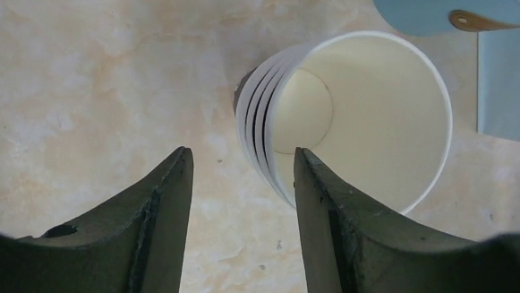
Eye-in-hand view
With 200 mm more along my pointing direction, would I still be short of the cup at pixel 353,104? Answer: no
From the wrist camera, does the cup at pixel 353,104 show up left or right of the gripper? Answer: right
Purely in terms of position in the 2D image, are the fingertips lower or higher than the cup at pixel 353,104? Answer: lower
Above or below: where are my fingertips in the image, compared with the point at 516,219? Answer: above
